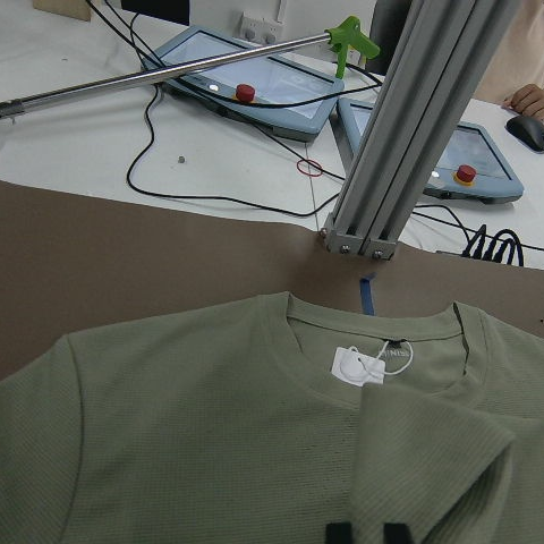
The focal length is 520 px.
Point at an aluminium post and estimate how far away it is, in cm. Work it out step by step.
Pixel: (415, 126)
Edge pixels: (376, 101), (449, 138)
Apparent size = sqrt((449 - 376)**2 + (138 - 101)**2) = 82 px
Actual size ~ 6.5 cm
Depth = focal length * actual size / apparent size = 520 * 6.5 / 82 = 41.2 cm
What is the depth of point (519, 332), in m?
0.500
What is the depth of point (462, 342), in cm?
47.1
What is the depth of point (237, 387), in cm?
38.1
